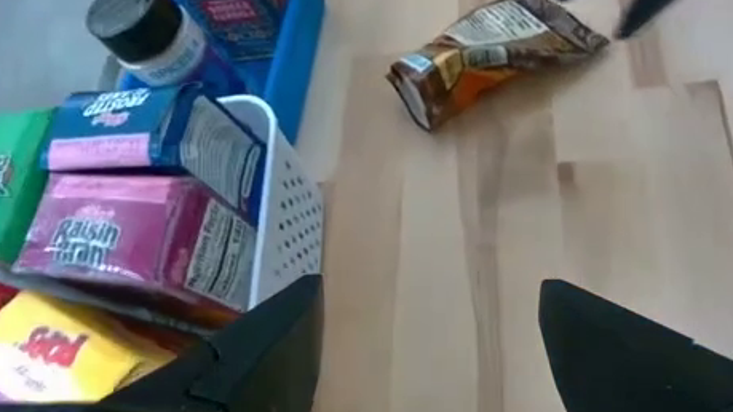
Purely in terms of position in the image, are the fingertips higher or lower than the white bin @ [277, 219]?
In the image, the fingertips appear lower than the white bin @ [277, 219].
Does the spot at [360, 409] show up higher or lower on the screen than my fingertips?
The spot at [360, 409] is lower in the photo.
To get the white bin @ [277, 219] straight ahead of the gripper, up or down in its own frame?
In the end effector's frame, the vertical direction toward the white bin @ [277, 219] is down.
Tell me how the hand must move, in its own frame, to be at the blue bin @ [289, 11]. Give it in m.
It needs 0.069 m left, 0.060 m up and 0.238 m forward.
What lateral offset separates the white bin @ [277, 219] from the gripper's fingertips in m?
Roughly 0.060 m left.
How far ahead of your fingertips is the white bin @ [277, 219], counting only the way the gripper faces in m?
I'd say 0.124 m.
